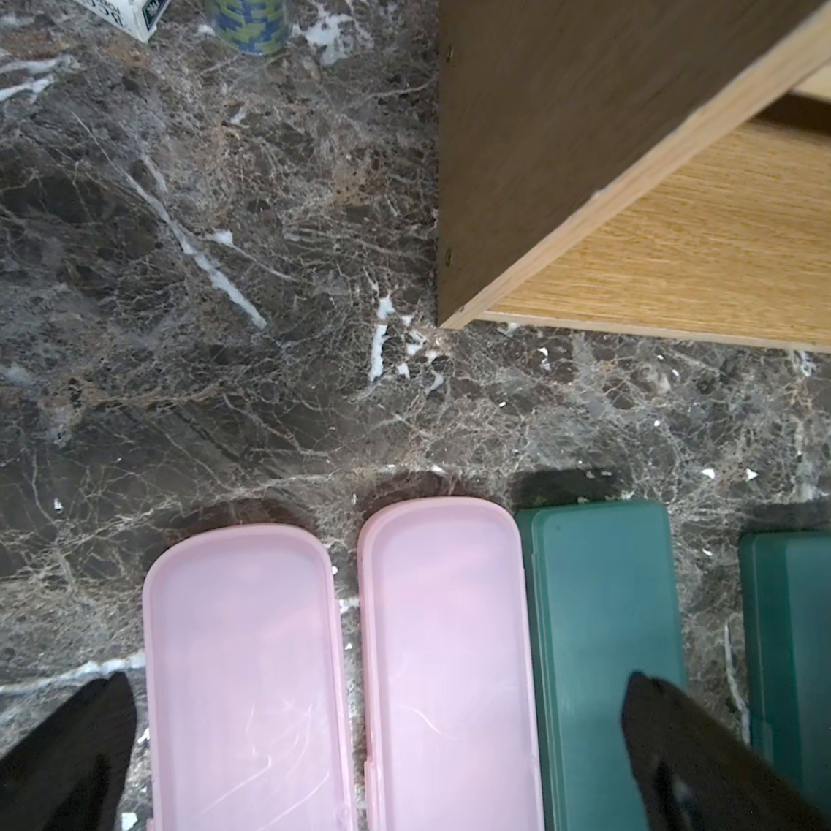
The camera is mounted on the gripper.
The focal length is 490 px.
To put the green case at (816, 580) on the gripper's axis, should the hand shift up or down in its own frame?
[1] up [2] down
2
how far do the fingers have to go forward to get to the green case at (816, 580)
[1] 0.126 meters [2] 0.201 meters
1
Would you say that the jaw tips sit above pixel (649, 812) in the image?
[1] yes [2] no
1
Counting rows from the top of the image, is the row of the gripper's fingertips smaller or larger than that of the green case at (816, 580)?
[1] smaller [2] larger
2
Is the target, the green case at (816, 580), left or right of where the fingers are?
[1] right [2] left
1
